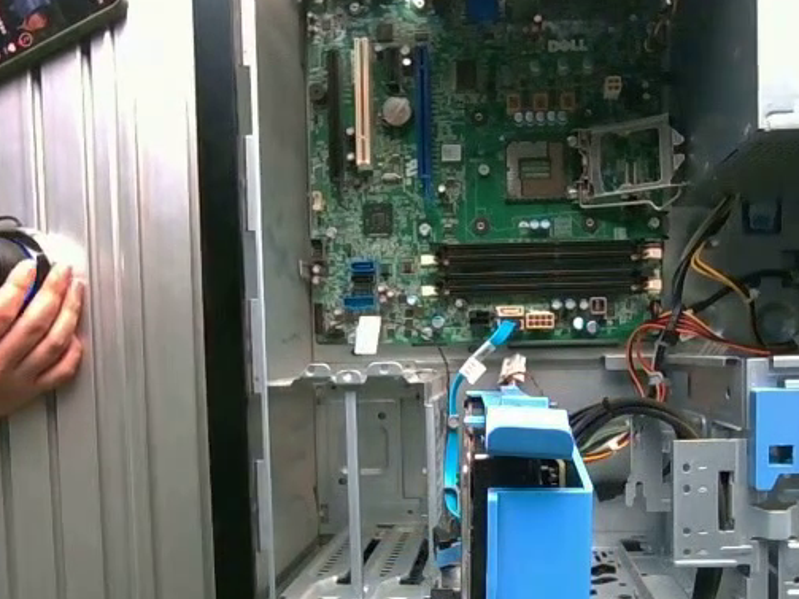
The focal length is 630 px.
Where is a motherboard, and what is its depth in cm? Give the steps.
Location: (494, 159)
Opposite edges: (310, 170), (677, 163)
Span in the image = sqrt((677 - 310)**2 + (170 - 163)**2) = 367 px
Physical span ~ 24.6 cm
Distance from the camera = focal length * physical span / span in the image = 630 * 24.6 / 367 = 42.2 cm
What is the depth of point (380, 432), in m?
0.457
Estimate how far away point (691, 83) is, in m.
0.380
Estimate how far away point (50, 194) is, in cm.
46.9
